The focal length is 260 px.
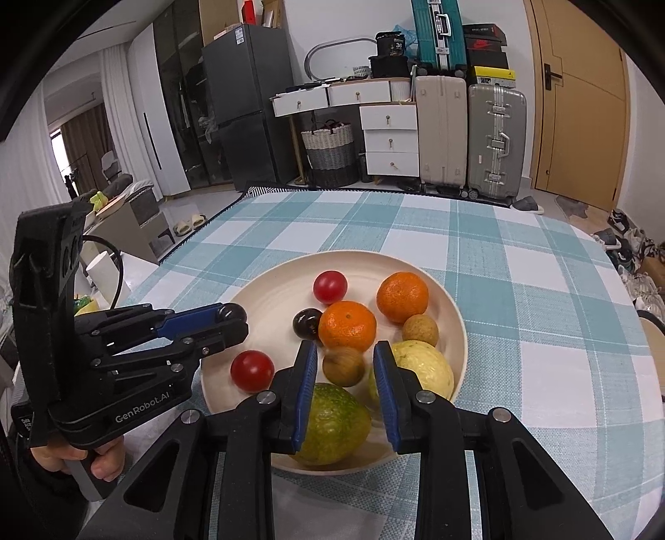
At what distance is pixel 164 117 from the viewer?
1.861m

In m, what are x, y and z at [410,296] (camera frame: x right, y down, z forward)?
(0.050, 0.007, 0.191)

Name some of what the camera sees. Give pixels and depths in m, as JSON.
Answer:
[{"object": "longan", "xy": [343, 366], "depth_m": 0.146}]

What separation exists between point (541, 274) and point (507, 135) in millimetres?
1399

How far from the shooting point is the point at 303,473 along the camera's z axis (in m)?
0.109

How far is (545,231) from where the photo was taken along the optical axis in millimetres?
298

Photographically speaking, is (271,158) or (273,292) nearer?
(273,292)

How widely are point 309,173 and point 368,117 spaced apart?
711 millimetres

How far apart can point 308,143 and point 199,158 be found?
4.943ft

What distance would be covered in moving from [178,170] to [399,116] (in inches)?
102.78

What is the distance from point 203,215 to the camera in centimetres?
192.6

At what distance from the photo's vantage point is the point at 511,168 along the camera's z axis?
3.907ft

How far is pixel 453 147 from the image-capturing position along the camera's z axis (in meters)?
1.311

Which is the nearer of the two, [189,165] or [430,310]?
[430,310]

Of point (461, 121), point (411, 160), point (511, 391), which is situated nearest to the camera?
point (511, 391)

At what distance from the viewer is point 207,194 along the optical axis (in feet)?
7.998

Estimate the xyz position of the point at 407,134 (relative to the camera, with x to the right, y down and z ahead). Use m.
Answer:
(0.400, -0.970, 1.371)

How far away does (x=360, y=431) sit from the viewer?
0.386 feet
